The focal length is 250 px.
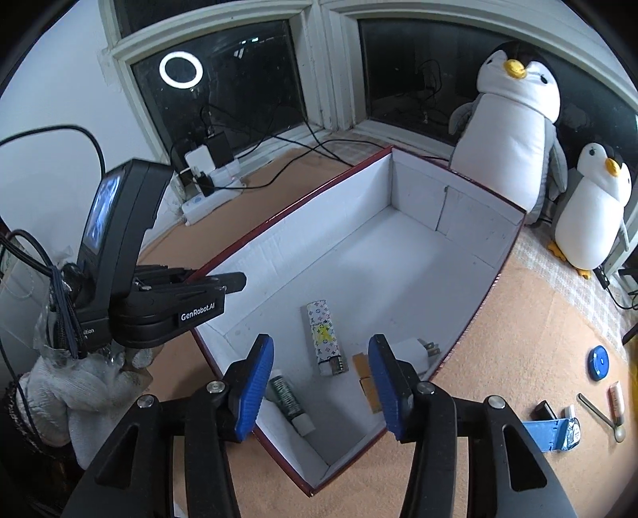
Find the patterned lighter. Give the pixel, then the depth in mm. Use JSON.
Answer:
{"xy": [324, 337], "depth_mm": 240}

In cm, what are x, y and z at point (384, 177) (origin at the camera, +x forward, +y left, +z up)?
(30.1, -8.5, 13.2)

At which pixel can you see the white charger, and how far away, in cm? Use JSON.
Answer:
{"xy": [415, 353], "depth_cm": 20.3}

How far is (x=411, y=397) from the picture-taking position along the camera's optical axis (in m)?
0.071

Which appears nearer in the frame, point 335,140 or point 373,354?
point 373,354

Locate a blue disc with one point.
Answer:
(599, 362)

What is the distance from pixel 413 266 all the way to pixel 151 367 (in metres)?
0.360

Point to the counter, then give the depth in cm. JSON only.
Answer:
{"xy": [518, 343], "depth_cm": 20.7}

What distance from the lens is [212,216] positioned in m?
0.406

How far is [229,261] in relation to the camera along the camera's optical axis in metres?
0.208

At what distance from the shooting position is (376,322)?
253mm

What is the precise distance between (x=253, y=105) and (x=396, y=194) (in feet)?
1.278

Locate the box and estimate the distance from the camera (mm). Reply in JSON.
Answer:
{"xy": [485, 297], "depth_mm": 144}

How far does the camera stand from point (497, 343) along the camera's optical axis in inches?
8.39

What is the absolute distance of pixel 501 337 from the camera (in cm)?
21.6

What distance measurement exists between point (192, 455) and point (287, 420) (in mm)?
170

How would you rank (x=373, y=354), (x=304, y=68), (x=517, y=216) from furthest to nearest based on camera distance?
(x=304, y=68), (x=517, y=216), (x=373, y=354)

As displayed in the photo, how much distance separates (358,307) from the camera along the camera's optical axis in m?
0.266

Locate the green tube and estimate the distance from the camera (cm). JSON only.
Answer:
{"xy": [288, 403], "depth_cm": 20.4}

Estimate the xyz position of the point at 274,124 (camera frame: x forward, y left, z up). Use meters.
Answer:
(0.506, 0.113, 0.371)

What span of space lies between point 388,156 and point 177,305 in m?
0.286

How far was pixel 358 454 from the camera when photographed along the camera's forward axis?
0.344 ft

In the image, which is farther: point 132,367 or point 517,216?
point 517,216
